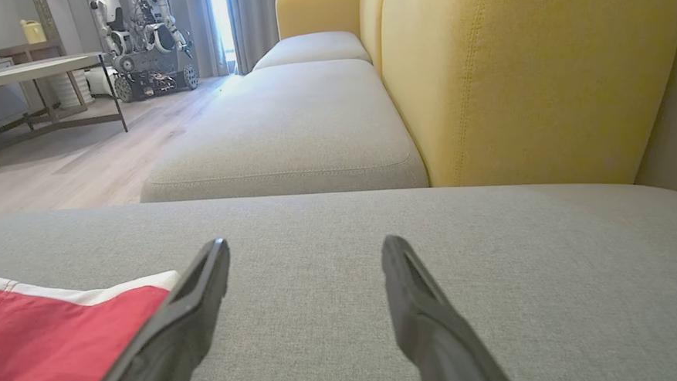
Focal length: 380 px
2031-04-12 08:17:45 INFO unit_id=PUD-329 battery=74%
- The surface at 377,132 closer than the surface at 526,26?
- no
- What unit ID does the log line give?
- The log line gives the unit ID as PUD-329.
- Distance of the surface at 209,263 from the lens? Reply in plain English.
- It's 0.091 metres away.
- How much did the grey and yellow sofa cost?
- I can't tell the sofa's price from a photo.
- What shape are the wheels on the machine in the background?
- Round
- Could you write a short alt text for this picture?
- A gripper's two fingers reach over a grey sofa with a yellow backrest, with red and white fabric at the lower left and a wheeled robot in the background.
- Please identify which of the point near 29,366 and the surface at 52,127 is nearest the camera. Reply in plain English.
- It looks like the point near 29,366 is nearer.
